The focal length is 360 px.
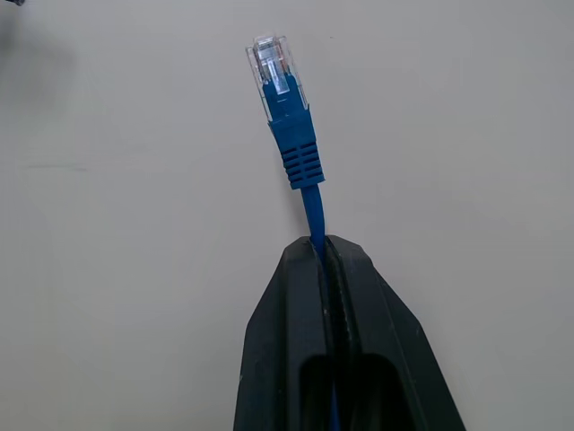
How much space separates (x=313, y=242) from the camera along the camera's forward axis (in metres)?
0.10

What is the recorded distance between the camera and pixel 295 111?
9.3cm

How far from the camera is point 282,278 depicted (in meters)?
0.08

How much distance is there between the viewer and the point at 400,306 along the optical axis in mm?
70

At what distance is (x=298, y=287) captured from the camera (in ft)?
0.23

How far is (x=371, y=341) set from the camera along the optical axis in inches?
2.37

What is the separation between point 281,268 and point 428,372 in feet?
0.12

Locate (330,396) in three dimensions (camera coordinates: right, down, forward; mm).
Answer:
(8, 31, 60)

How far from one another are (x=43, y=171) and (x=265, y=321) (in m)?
0.13

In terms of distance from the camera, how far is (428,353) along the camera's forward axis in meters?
0.06

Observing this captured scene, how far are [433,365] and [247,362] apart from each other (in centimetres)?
3.2

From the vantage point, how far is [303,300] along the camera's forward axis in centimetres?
6.7

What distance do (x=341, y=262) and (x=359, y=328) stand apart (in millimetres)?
18

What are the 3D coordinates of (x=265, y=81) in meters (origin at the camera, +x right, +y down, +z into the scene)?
(-0.005, -0.036, 0.095)

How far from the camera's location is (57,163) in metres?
0.15

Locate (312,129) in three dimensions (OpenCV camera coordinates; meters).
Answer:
(0.008, -0.023, 0.094)
